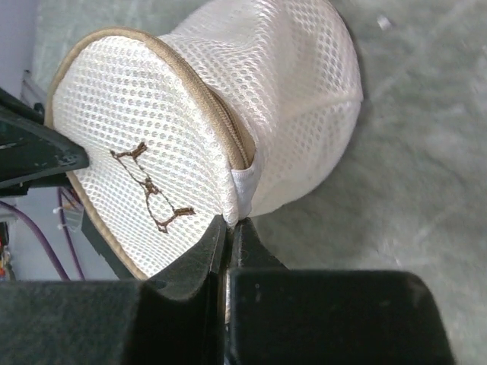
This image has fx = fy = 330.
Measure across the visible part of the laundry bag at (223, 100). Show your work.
Real size ≈ 20.7 cm
Edge pixels: (71, 181), (349, 34)
Size in the image = √((349 - 71)² + (181 - 34)²) = 314 px
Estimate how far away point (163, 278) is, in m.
0.077
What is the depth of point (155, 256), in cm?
19.7
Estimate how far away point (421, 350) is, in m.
0.029
